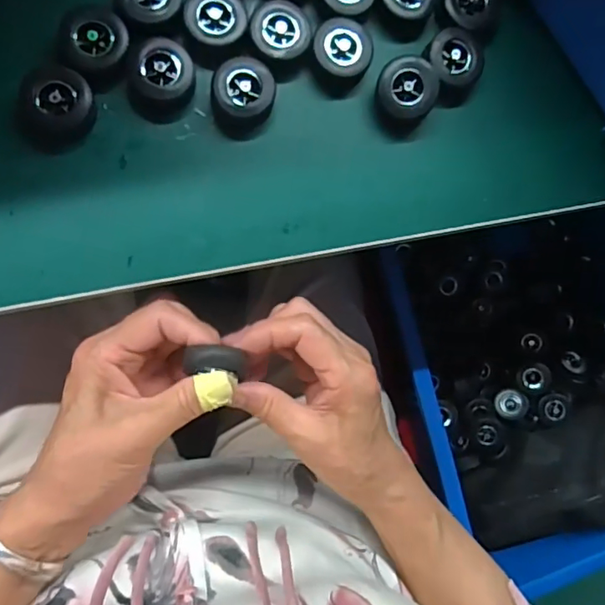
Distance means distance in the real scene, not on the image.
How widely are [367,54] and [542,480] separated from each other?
48.0 cm

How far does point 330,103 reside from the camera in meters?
0.33

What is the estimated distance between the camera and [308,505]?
0.40 meters

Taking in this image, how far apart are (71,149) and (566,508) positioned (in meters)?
0.57

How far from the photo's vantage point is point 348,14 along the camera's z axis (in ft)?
1.06

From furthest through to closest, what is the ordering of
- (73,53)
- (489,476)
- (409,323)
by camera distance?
(489,476)
(409,323)
(73,53)

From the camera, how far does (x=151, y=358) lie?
1.110 feet

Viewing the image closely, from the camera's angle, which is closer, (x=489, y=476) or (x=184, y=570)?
(x=184, y=570)

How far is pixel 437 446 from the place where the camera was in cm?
52.1

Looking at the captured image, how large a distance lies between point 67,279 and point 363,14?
24.2cm

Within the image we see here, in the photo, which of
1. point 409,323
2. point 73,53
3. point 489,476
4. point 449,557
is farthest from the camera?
point 489,476

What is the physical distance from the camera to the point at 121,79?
0.30 m

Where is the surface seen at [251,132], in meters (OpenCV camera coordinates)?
(-0.031, -0.104, 0.324)

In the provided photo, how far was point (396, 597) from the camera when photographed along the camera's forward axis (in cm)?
28.9

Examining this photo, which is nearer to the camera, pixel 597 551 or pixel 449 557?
pixel 449 557

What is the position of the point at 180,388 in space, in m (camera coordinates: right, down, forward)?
(-0.069, 0.049, 0.297)

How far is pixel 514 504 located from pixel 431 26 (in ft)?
1.57

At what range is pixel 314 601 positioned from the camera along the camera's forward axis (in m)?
0.28

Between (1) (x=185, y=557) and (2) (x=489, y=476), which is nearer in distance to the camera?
(1) (x=185, y=557)

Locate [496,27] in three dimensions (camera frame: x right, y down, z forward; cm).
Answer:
(12.5, -17.8, 34.1)

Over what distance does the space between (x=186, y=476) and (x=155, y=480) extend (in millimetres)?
23

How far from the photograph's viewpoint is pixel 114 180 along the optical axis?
1.014ft

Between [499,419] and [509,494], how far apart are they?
0.261 ft
